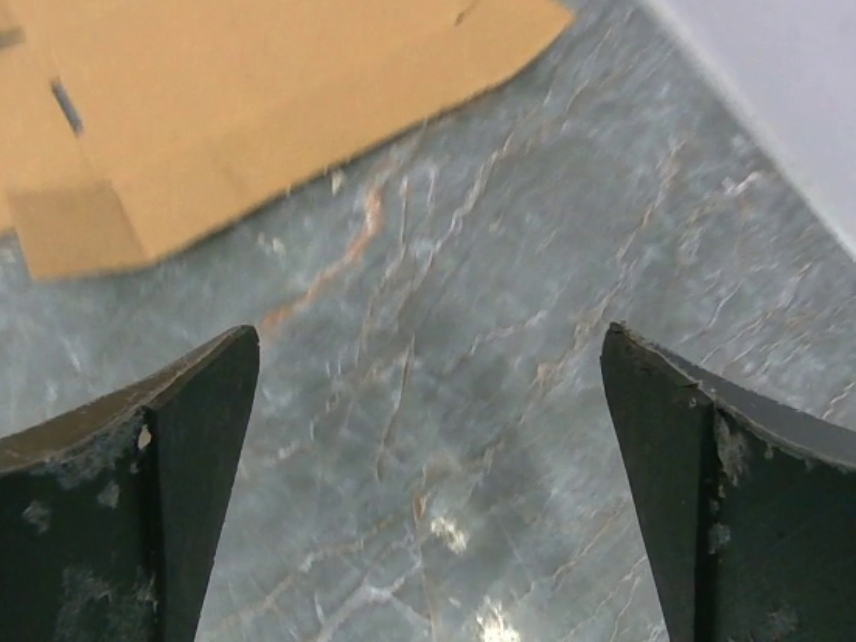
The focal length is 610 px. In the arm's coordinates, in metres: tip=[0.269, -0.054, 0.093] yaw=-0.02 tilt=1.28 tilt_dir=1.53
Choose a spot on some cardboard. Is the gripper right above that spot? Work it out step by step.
Cardboard: pixel (185, 55)
Spot straight below the gripper: (417, 407)
Error right in the image ≈ -0.106 m
Error up in the image ≈ 0.160 m
Image right, in the arm's axes = (cos(yaw), sin(yaw)) = (cos(-0.02), sin(-0.02)) = (1.000, -0.020)
Image up, in the arm's axes = (-sin(yaw), cos(yaw)) = (0.020, 1.000)
Move = error right × image right + error up × image up = -0.106 × (1.000, -0.020) + 0.160 × (0.020, 1.000) = (-0.103, 0.162) m
New position = tip + move = (0.269, -0.054) + (-0.103, 0.162) = (0.166, 0.108) m
Distance to move = √((-0.103)² + 0.162²) = 0.192 m
Lined up (within 0.02 m)? 0.192 ≥ 0.02, so no
